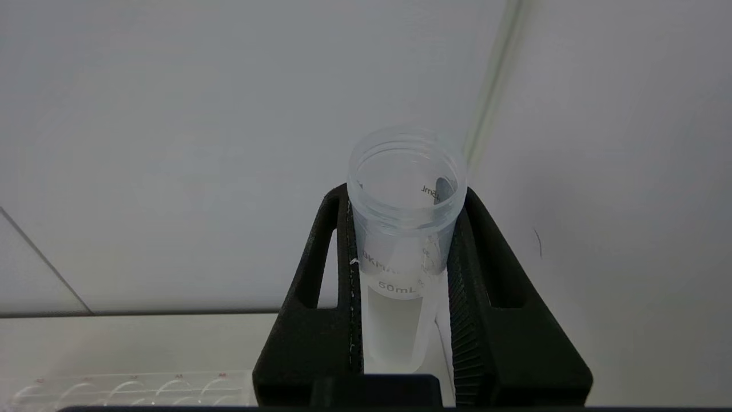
Report the depth value at the spot at pixel (555, 202). Answer in m. Reply in plain English.
From the viewpoint of this photo, the spot at pixel (555, 202) is 0.216 m away.
Depth order question: does the spot at pixel (661, 253) come after the spot at pixel (327, 100) going away from the camera? (yes/no)
No
Which is closest to the camera between the spot at pixel (501, 56) and the spot at pixel (249, 217)? Reply in plain English.
From the camera's viewpoint, the closer of the spot at pixel (501, 56) and the spot at pixel (249, 217) is the spot at pixel (501, 56).
Quick one: depth of the spot at pixel (679, 367) in m? Reply in plain English.
From the lens, the spot at pixel (679, 367) is about 0.141 m away.
How far does the spot at pixel (546, 349) lie from the point of view of this shot in m? Reply in plain English.
The spot at pixel (546, 349) sits 0.089 m from the camera.
